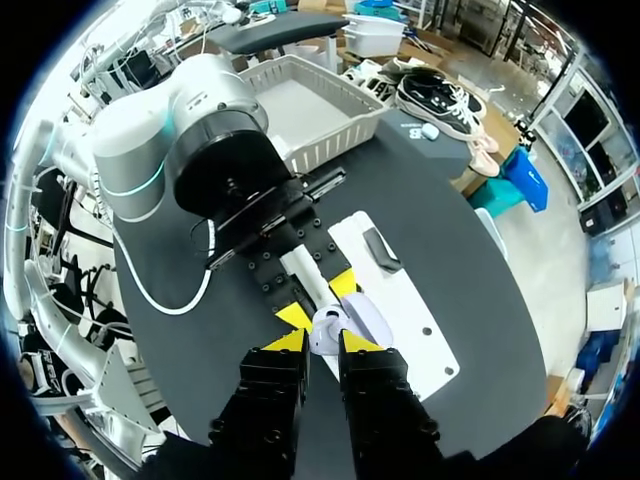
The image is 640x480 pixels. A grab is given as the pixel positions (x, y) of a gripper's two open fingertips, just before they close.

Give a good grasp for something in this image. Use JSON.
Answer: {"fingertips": [[366, 262], [390, 245]]}

